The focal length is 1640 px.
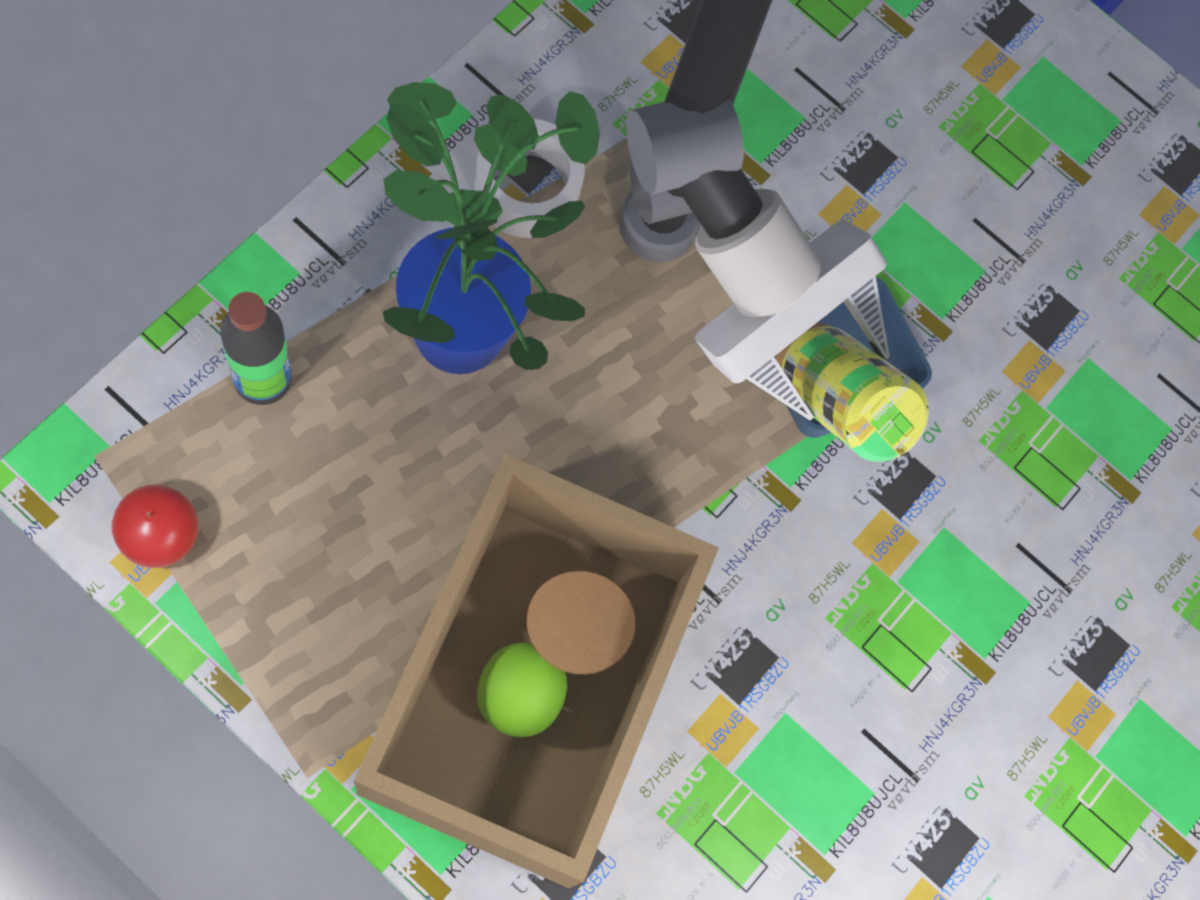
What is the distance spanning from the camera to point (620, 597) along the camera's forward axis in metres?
1.427

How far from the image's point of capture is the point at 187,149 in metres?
2.450

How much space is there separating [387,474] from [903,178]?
60.6 cm

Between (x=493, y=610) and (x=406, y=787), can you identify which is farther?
(x=493, y=610)

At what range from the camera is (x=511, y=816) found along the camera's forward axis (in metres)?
1.424

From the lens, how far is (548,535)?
1503 millimetres

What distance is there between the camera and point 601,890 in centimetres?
141.8

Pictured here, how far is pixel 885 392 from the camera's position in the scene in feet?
3.845

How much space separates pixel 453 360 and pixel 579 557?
213 millimetres

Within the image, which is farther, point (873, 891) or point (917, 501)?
point (917, 501)

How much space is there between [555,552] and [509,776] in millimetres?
207

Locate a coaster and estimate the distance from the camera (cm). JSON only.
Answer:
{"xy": [580, 622], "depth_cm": 141.2}

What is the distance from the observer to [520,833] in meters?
1.421

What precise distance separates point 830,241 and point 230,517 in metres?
0.611

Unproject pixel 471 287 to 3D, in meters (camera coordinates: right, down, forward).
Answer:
(-0.114, -0.144, 1.453)

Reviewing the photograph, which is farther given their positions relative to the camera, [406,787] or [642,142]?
[406,787]

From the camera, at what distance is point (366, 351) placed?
153.8 cm

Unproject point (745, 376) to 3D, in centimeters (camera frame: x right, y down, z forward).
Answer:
(10.5, -5.3, 118.2)
